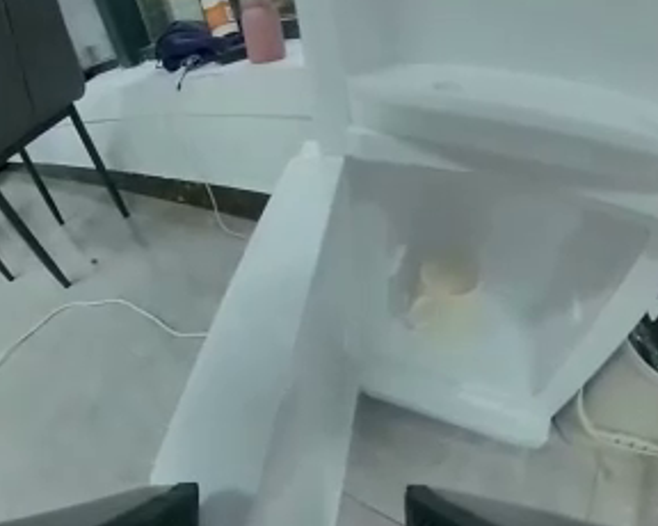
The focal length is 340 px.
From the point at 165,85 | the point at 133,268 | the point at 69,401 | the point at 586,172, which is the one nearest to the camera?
the point at 586,172

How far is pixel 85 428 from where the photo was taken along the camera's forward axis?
50.8 centimetres

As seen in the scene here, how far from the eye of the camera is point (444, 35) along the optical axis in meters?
0.197

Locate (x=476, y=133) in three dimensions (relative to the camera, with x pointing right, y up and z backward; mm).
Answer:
(80, 71, -181)

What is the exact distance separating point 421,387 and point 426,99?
15.68 inches

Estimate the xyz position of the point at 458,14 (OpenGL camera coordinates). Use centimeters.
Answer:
(7.8, 15.0, -18.5)

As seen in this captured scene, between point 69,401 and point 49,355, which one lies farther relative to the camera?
point 49,355

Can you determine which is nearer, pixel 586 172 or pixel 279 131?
pixel 586 172

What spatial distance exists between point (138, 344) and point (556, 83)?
0.762m

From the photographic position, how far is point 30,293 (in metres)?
0.813

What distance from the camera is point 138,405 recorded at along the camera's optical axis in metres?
0.542

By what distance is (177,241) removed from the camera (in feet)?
2.963

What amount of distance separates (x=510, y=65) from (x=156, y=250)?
2.964 feet

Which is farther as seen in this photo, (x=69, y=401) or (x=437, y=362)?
(x=69, y=401)

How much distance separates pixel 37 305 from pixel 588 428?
4.026ft

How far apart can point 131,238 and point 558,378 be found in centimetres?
106.0

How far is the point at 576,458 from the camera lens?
1.333 ft

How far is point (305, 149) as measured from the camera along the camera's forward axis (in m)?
0.277

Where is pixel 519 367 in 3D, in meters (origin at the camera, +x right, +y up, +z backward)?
(0.268, -0.137, -0.438)

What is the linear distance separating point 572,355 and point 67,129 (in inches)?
61.64

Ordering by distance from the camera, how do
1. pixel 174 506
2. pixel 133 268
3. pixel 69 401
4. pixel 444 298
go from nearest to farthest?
pixel 174 506 < pixel 444 298 < pixel 69 401 < pixel 133 268

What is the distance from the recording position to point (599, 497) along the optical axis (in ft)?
1.188

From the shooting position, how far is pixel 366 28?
20.2 centimetres
